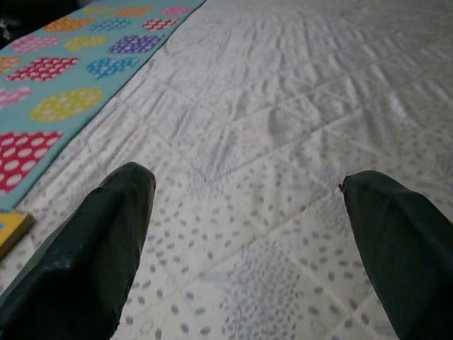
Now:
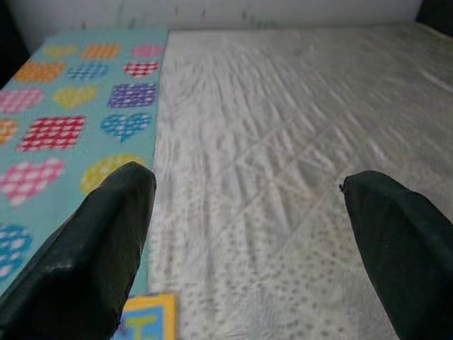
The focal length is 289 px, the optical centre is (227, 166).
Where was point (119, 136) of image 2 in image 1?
[99, 74]
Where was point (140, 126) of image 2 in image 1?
[123, 68]
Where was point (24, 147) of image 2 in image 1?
[12, 77]
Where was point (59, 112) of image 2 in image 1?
[62, 54]
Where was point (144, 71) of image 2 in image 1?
[161, 26]
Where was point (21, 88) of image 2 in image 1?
[45, 36]
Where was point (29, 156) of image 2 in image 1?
[10, 84]
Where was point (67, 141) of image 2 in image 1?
[50, 75]
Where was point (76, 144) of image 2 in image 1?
[55, 78]
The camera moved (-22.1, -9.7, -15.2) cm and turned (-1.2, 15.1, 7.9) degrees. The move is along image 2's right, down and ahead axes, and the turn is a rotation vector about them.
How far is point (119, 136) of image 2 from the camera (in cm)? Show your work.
Match in image 1: (99, 74)
Lens distortion: small
With the camera's turn undone = (99, 74) rotated by (1.2, -15.1, -7.9) degrees = (-24, 78)
Shift in x = -24 - 119 = -143 px
Pixels from centre = -24 - 227 = -251 px
Depth = (focal length × move right - pixels from centre × move ahead) / shift = (289 × (-22.1) - (-251) × (-15.2)) / (-143) = (-6386.9 - 3815.2) / (-143) = -10202.1 / (-143) = 71.3 cm
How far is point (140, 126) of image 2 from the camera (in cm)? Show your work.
Match in image 1: (123, 68)
Lens distortion: small
With the camera's turn undone = (123, 68) rotated by (1.2, -15.1, -7.9) degrees = (8, 69)
Shift in x = 8 - 140 = -132 px
Pixels from centre = 8 - 227 = -219 px
Depth = (focal length × move right - pixels from centre × move ahead) / shift = (289 × (-22.1) - (-219) × (-15.2)) / (-132) = (-6386.9 - 3328.8) / (-132) = -9715.7 / (-132) = 73.6 cm
